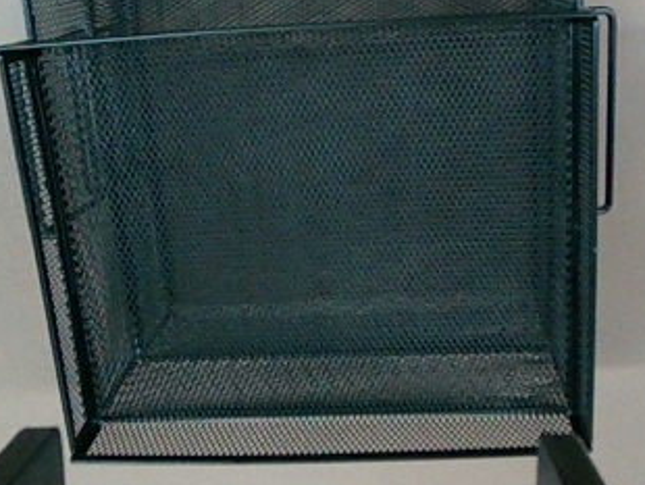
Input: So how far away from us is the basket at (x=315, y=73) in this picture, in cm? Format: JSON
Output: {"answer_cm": 46.9}
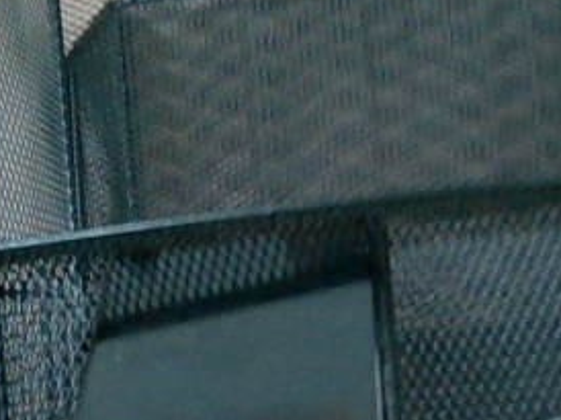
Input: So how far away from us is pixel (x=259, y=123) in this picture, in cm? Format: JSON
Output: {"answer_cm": 34.8}
